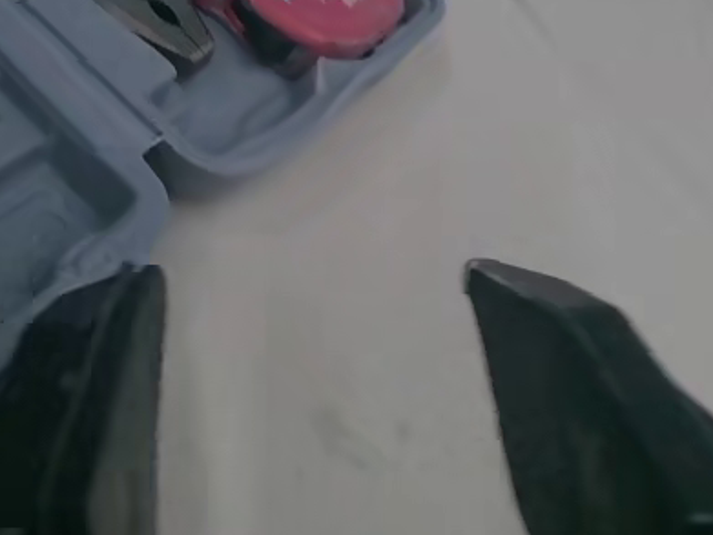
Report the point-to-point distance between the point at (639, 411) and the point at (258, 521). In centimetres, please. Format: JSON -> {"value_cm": 11.2}
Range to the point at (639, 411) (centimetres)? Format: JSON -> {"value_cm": 6.7}
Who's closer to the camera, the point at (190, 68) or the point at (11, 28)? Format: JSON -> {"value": "point at (11, 28)"}
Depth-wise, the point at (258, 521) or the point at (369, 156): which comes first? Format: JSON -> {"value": "point at (258, 521)"}
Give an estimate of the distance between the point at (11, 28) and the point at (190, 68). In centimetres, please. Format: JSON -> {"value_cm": 4.7}
